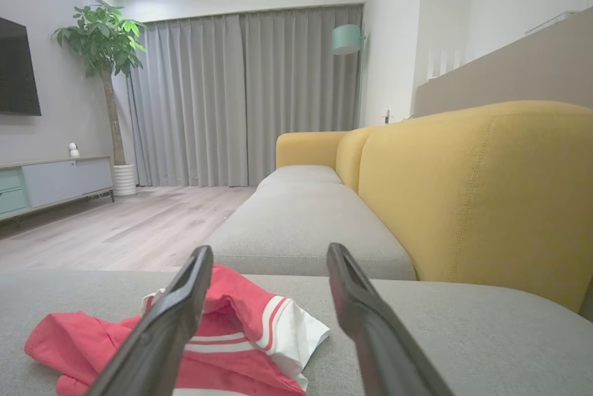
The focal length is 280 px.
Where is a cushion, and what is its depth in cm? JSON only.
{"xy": [272, 240], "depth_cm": 76.5}
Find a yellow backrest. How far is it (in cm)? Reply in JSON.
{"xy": [492, 178], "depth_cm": 52.9}
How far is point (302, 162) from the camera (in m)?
2.956
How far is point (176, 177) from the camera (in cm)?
409.4
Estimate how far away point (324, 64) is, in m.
3.489
